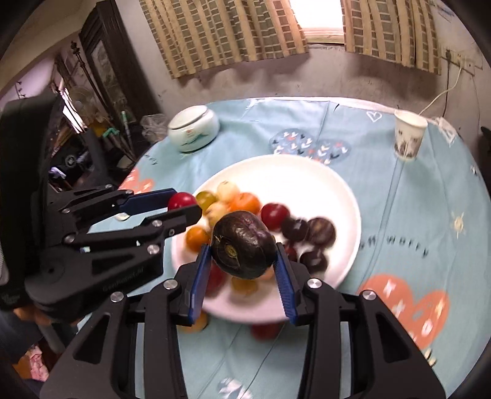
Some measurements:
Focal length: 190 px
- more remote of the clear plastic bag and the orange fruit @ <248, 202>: the clear plastic bag
